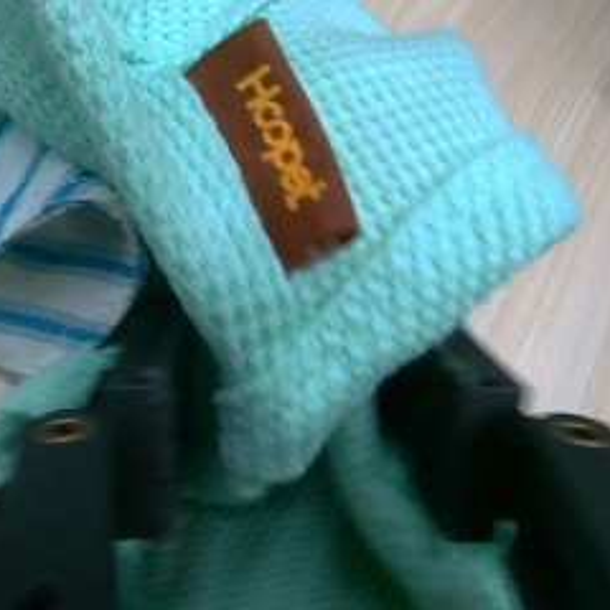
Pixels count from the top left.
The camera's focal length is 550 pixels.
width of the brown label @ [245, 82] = 1.1 centimeters
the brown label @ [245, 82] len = 3.1 centimeters
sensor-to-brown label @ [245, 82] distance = 7.2 centimeters
